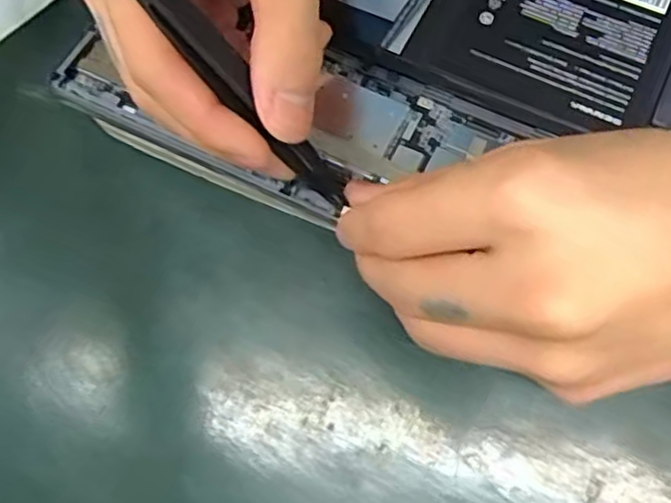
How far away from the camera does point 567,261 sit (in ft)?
0.51

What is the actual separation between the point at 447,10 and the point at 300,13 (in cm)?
8.5

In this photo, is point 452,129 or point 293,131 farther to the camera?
point 452,129

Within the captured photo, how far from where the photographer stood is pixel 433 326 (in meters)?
0.20

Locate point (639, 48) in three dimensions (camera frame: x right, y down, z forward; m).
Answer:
(0.119, -0.079, 0.245)

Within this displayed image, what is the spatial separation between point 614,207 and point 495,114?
3.89 inches

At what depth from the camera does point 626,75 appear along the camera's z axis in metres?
0.24

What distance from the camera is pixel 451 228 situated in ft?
0.57

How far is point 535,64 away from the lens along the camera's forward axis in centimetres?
25.1

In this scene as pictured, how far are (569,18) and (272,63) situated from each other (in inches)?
5.01

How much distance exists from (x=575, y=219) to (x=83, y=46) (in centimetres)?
21.0

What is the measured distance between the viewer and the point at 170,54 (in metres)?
0.20

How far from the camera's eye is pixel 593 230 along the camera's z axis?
15.7cm

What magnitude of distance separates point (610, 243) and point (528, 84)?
11.0cm

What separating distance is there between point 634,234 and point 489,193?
0.04 meters

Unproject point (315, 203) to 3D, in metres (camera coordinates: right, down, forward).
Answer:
(-0.006, -0.018, 0.248)

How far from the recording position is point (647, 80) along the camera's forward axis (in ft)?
0.79

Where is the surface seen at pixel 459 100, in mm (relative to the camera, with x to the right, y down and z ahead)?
(48, -58, 252)

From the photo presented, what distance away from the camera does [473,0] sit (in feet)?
0.86
